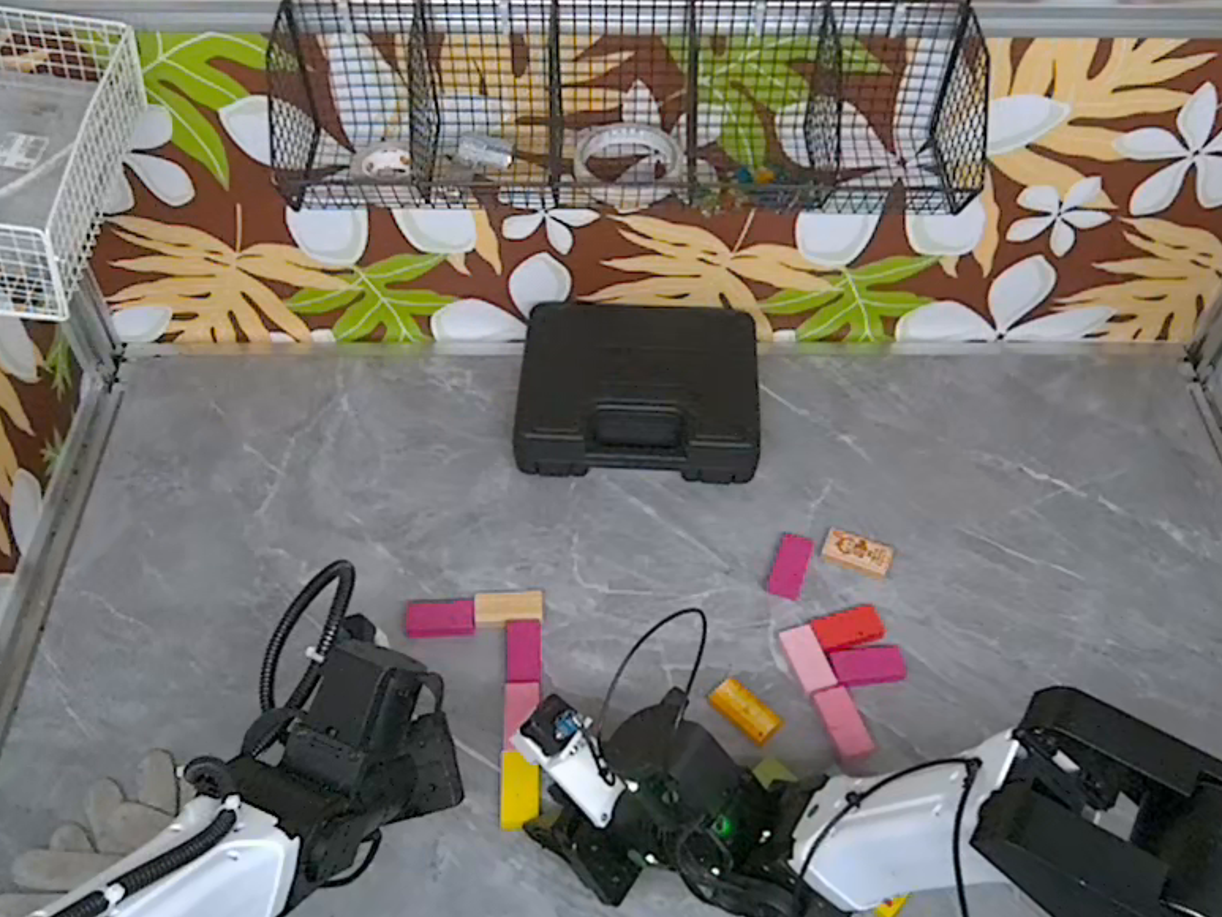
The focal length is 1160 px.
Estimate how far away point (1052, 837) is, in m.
0.507
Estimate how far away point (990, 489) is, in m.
1.121
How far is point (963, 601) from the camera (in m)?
1.044
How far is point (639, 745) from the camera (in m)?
0.738
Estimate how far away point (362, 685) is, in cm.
69.1
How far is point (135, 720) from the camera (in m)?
0.971
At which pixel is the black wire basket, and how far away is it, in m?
(476, 78), 1.008 m
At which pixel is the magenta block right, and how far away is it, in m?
(851, 664), 1.026 m
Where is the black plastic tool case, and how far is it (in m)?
(704, 361), 1.169 m
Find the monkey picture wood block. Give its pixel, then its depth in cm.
(844, 547), 105.9 cm
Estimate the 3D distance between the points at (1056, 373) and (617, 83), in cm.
56.7
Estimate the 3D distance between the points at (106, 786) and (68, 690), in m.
0.105
